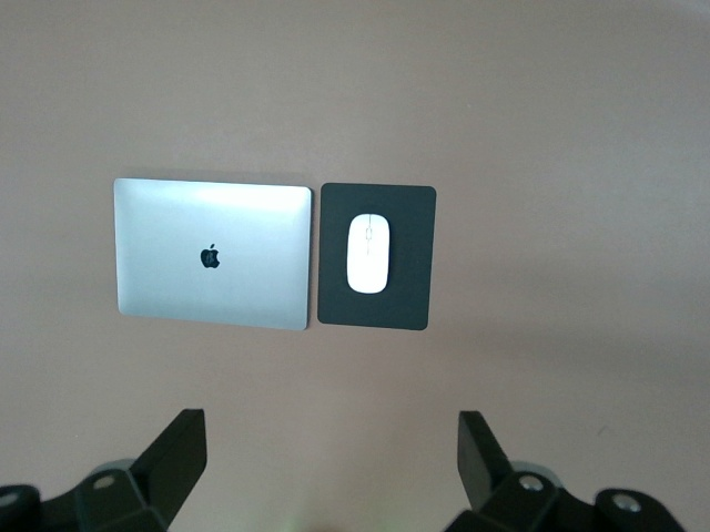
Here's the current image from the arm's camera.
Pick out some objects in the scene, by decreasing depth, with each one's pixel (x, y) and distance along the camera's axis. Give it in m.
- silver laptop: [230, 253], 0.637 m
- white computer mouse: [368, 238], 0.614 m
- black mouse pad: [409, 211], 0.609 m

